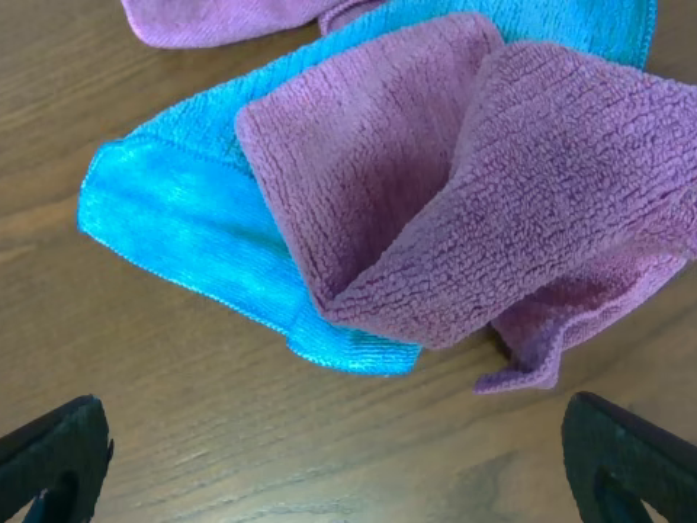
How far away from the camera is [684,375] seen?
0.681ft

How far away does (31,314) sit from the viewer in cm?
24.0

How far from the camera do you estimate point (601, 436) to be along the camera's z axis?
85 millimetres

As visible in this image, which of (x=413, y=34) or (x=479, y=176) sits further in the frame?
(x=413, y=34)

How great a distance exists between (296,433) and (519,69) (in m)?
0.17

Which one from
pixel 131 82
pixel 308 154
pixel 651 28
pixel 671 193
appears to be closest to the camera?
pixel 671 193

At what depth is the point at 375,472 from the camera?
0.21 meters

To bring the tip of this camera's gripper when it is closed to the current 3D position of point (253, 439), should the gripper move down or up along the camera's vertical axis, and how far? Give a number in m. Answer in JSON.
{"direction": "down", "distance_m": 0.048}

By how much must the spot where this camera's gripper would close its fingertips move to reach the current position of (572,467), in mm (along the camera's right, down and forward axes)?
(49, 6, 0)

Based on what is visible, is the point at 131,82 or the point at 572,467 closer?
the point at 572,467

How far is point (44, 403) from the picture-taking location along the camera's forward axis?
0.23 m

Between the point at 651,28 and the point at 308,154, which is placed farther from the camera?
the point at 651,28

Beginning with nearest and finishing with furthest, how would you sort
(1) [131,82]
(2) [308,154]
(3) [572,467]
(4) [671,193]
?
(3) [572,467] < (4) [671,193] < (2) [308,154] < (1) [131,82]

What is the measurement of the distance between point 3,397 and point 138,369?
7.4cm

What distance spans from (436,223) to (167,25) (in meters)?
0.19

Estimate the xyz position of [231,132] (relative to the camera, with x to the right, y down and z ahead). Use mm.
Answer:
(-58, -63, 230)

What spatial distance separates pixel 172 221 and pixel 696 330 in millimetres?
249

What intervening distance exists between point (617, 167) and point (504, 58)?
51 millimetres

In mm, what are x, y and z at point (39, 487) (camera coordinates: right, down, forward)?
(-49, 36, 73)

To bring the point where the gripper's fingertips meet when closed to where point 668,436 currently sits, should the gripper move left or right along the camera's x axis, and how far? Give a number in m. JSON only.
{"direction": "right", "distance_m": 0.054}

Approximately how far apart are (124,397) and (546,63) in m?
0.23

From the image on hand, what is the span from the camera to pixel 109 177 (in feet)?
0.79

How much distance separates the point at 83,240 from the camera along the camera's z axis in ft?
0.81

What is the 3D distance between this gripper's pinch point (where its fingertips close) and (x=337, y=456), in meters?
0.13

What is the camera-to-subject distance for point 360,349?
19.5cm

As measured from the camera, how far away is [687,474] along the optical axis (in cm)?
6.6

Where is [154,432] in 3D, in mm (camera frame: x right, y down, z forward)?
(-93, 82, 222)
